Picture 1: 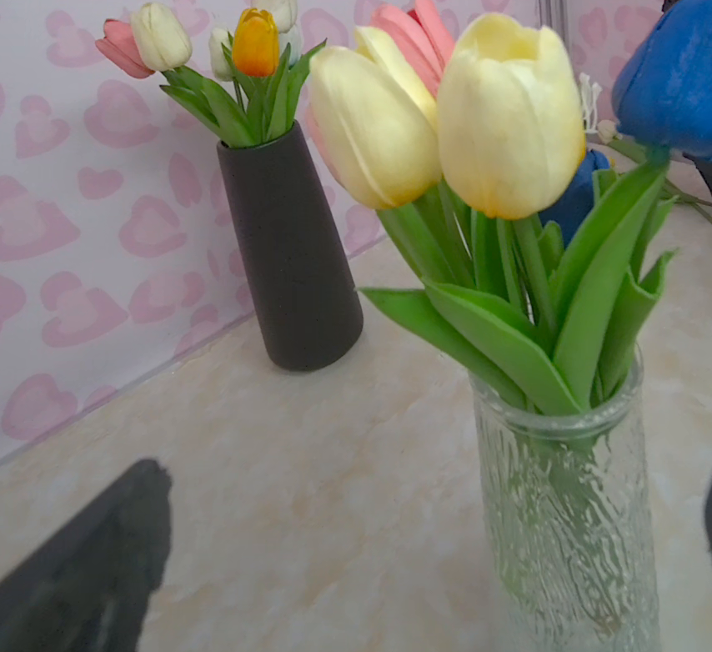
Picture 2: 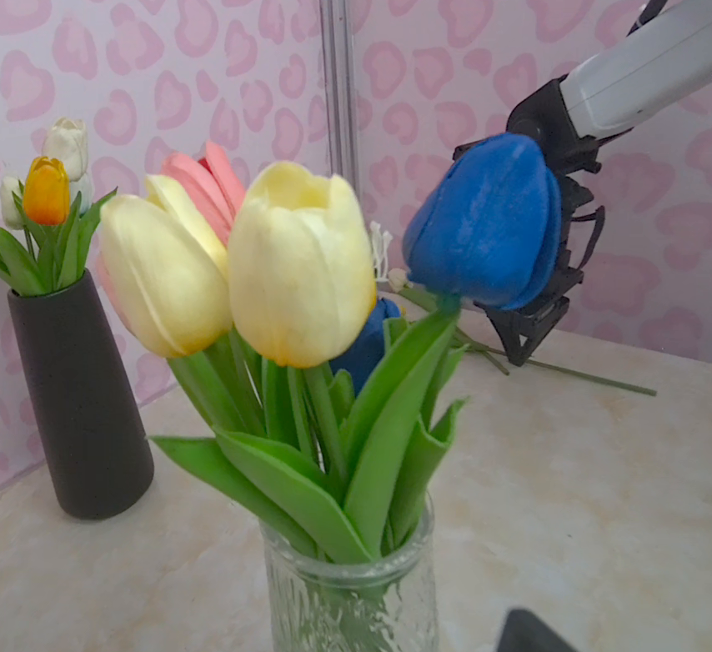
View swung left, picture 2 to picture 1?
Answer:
yes
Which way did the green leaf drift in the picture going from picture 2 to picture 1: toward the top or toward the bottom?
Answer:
toward the top
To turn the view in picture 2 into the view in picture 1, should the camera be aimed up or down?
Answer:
down
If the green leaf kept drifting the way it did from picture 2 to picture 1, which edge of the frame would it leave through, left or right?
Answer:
right
